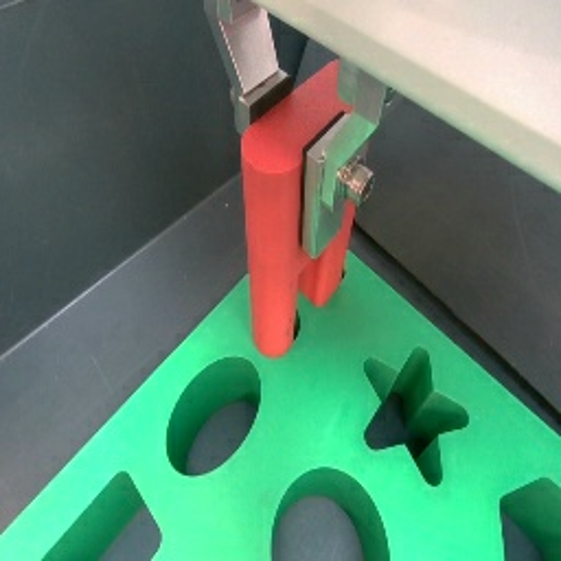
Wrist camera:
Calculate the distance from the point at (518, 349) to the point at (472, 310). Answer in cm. Approx. 3.4 cm
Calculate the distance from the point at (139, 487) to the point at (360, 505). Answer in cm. Approx. 11.0 cm
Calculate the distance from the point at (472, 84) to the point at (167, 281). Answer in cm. Approx. 24.7 cm
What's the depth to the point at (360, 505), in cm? Approx. 17.4 cm
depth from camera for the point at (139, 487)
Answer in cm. Approx. 16.1 cm
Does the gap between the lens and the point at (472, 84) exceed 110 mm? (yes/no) No
